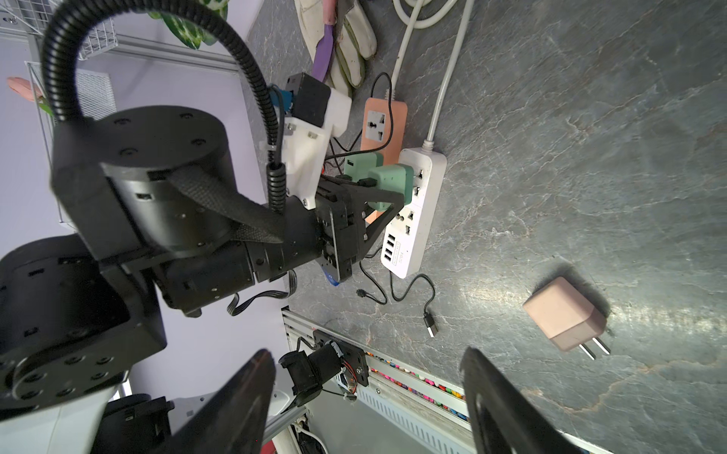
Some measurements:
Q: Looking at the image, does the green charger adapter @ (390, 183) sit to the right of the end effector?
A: yep
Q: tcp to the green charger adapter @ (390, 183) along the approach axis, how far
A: Approximately 19.4 centimetres.
